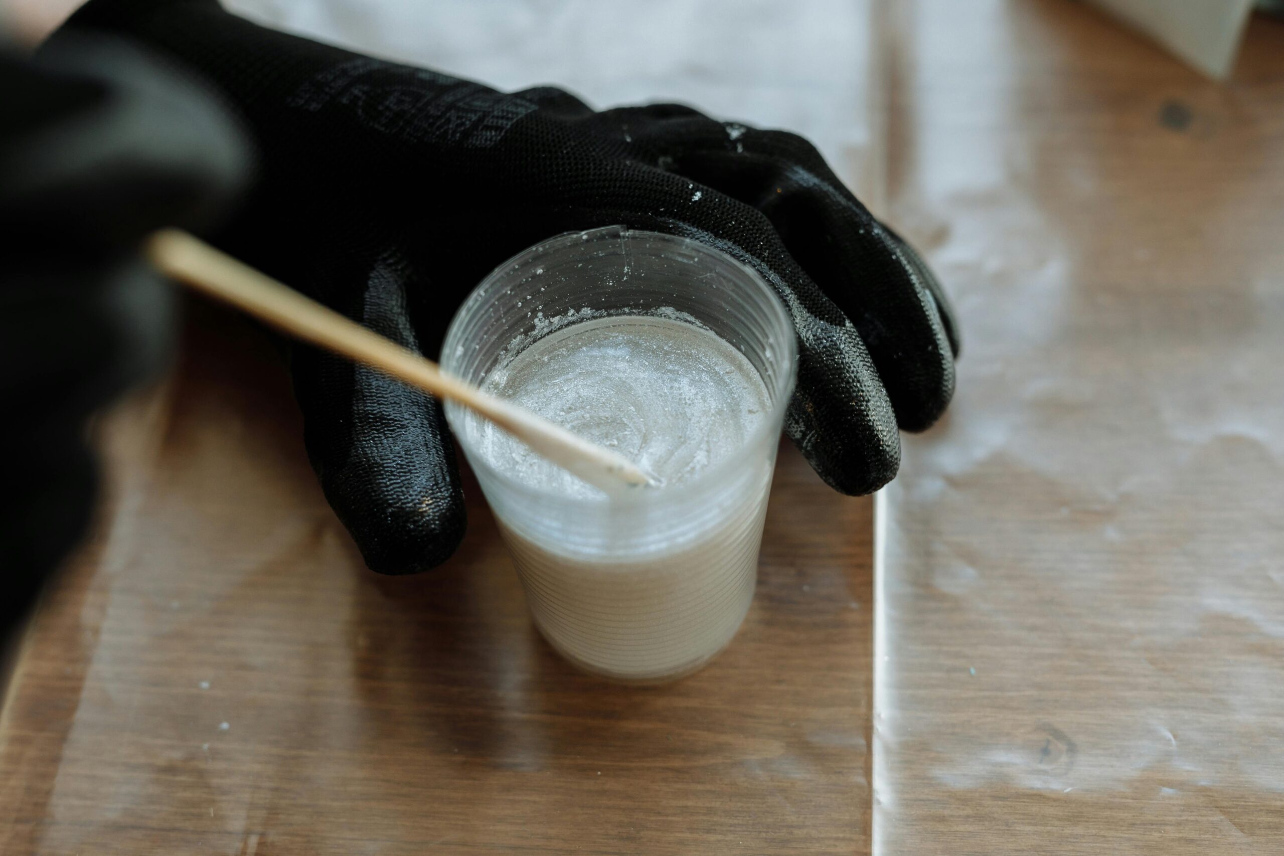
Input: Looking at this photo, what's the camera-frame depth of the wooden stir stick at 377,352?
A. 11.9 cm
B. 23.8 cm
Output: B.
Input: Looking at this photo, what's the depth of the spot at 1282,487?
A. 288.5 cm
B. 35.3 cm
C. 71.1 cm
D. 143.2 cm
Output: B.
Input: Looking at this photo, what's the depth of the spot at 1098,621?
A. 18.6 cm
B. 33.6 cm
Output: B.
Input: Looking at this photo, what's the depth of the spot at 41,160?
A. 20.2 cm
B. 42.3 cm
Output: A.
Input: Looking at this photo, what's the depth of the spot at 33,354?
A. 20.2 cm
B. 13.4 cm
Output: A.
